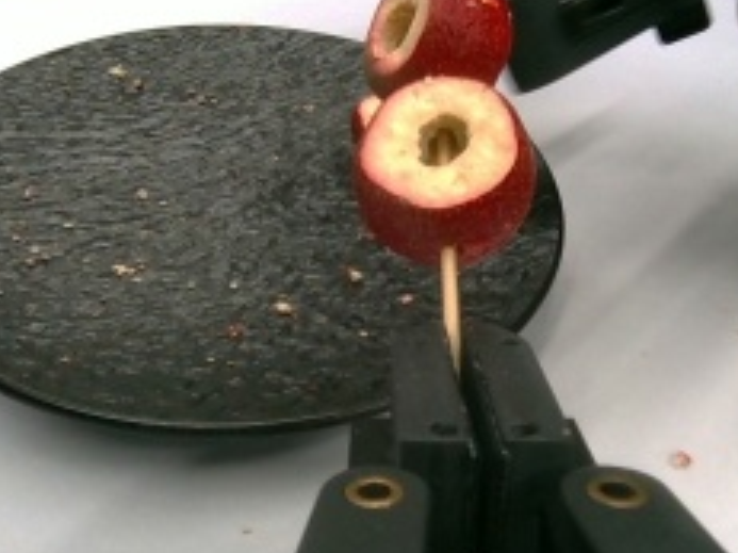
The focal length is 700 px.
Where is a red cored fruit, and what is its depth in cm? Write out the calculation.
Pixel: (445, 164)
Edges: (356, 171), (535, 171)
Size in the image = 535 - 356 = 179 px
Real size ≈ 2.5 cm
Distance from the camera = focal length × real size / size in the image = 700 × 2.5 / 179 = 9.8 cm
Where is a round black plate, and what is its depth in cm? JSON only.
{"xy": [135, 266], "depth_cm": 20.7}
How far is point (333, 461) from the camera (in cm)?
18.1
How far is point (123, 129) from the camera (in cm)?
25.2
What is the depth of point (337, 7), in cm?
37.2
